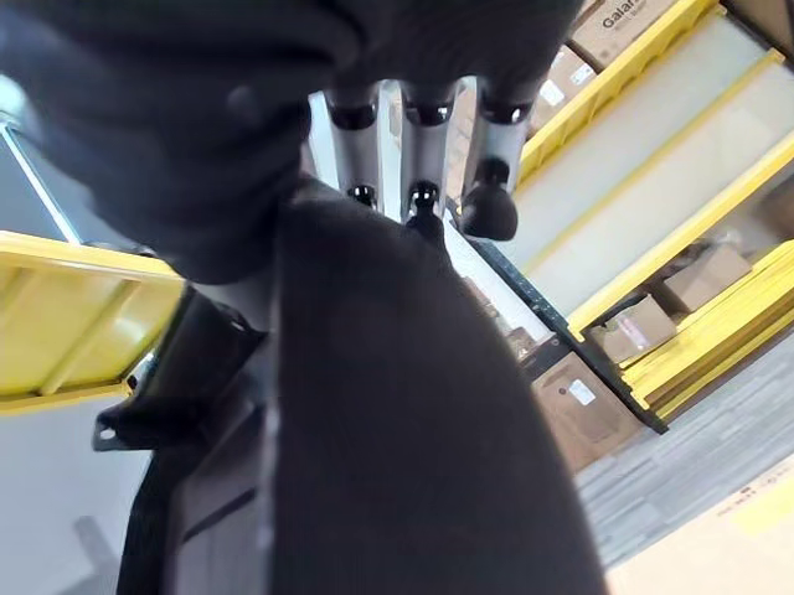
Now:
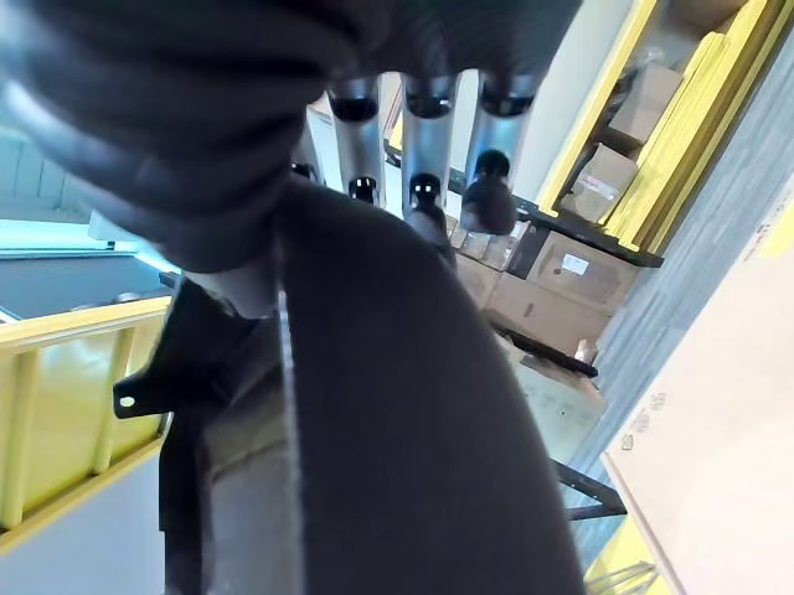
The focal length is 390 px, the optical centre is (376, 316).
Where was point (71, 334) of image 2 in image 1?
[76, 267]
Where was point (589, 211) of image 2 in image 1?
[615, 350]
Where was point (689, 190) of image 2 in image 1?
[717, 374]
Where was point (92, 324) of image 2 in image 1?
[99, 265]
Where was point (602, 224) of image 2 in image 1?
[622, 369]
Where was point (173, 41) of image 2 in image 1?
on the gripper
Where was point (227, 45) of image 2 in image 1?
on the gripper
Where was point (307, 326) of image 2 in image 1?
on the gripper
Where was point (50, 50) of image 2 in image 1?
on the gripper
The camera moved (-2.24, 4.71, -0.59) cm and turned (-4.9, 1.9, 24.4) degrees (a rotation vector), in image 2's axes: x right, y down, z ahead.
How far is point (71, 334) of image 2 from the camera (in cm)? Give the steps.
In image 1: (76, 267)
Lens distortion: small
Corrected for the turn = (76, 267) rotated by (4.9, -1.9, -24.4) degrees = (55, 367)
Shift in y = 367 - 334 = 33 px
Pixels from centre = 367 - 316 = 51 px
Depth = (focal length * move down - pixels from centre * move ahead) / shift = (390 * 4.71 - 51 * (-0.59)) / 33 = (1836.9 - (-30.09)) / 33 = 1866.99 / 33 = 56.6 cm
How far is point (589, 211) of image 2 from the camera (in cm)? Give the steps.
In image 1: (615, 350)
Lens distortion: small
Corrected for the turn = (615, 350) rotated by (4.9, -1.9, -24.4) degrees = (585, 220)
Shift in y = 220 - 211 = 9 px, too small to triangulate
Depth ~ 172.2 cm
